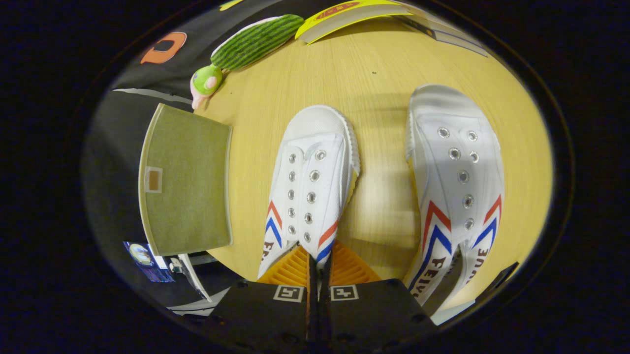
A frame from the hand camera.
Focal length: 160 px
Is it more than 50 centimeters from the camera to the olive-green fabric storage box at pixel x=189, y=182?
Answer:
no
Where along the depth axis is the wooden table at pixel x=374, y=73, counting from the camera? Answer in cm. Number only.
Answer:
15.8
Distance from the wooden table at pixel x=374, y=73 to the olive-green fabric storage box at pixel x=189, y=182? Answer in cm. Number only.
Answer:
33.4
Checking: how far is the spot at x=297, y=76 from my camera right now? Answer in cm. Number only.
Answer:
21.9
